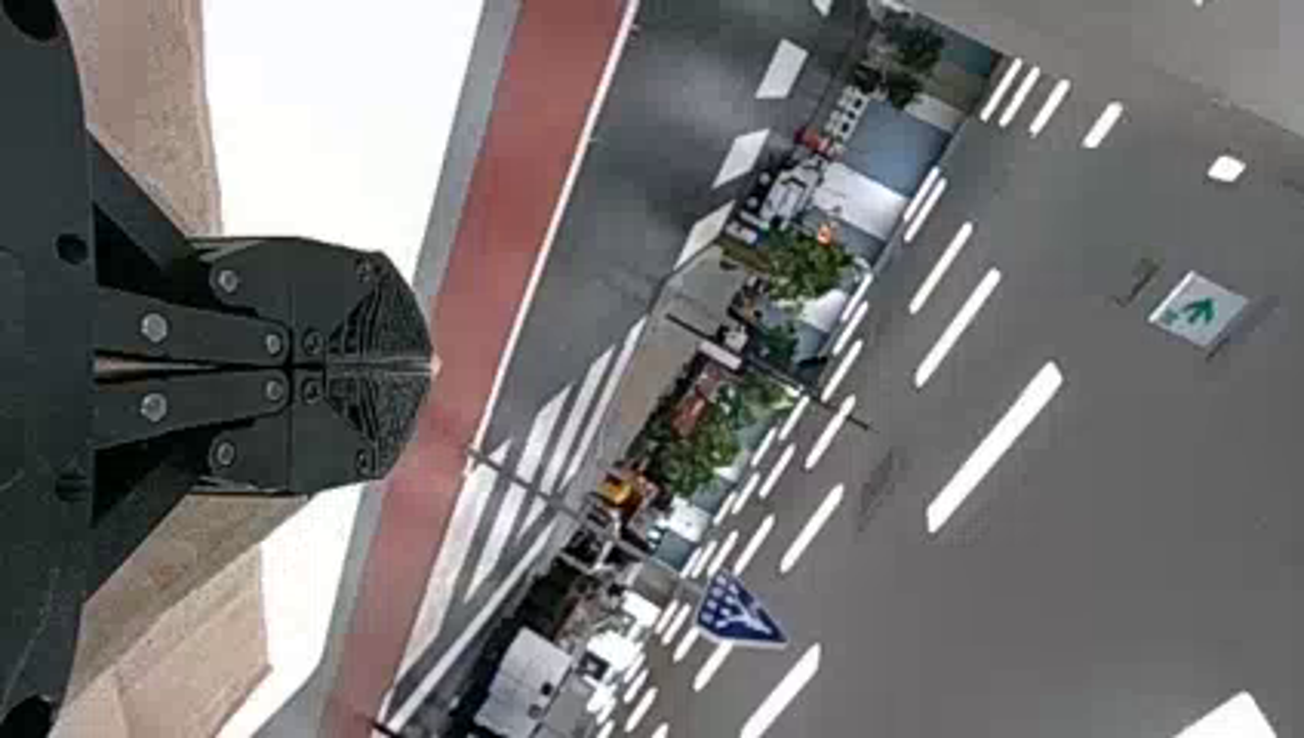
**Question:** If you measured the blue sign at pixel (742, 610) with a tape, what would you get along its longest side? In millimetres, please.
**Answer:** 472mm

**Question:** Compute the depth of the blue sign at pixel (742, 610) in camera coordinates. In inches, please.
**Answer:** 137.5in

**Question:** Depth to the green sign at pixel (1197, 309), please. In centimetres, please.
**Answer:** 249.4cm

